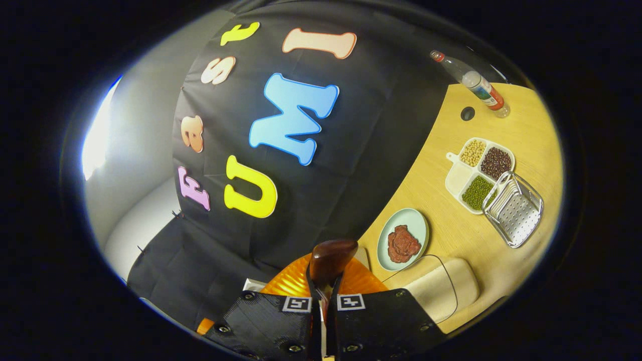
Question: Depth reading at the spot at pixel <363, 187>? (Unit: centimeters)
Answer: about 61.7 cm

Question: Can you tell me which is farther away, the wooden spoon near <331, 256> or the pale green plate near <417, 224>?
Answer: the pale green plate

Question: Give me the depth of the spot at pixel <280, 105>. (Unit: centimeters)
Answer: about 51.5 cm

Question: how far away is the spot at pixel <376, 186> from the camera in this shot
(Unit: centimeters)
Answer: about 60.7 cm

